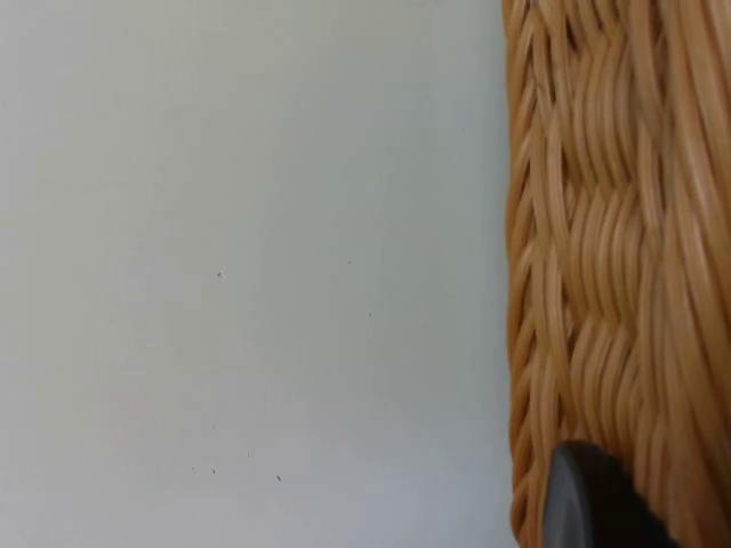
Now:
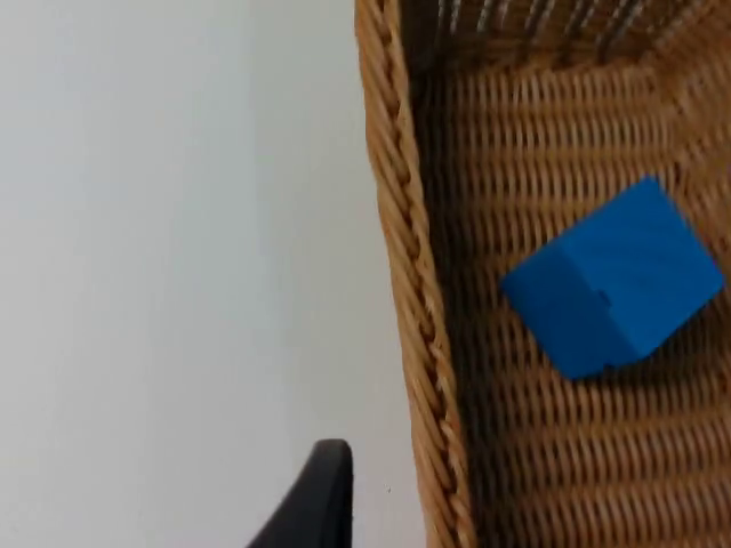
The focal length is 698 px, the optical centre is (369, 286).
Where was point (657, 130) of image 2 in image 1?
out of view
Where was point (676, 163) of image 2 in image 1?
out of view
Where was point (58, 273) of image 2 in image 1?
out of view
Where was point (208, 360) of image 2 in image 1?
out of view
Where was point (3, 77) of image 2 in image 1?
out of view
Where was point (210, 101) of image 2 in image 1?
out of view
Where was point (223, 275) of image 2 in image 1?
out of view
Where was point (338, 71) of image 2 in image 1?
out of view
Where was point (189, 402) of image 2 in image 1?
out of view
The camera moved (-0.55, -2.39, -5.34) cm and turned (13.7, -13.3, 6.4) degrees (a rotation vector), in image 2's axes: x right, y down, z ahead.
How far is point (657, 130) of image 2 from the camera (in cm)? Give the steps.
Match in image 1: out of view, so can't triangulate
Estimated depth ≈ 34.8 cm
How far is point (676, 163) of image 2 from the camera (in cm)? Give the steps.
Match in image 1: out of view, so can't triangulate
Estimated depth ≈ 34.8 cm
